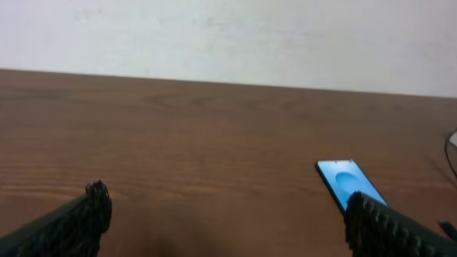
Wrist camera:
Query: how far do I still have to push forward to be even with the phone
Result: Around 0.237m forward.
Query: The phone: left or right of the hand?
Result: Right!
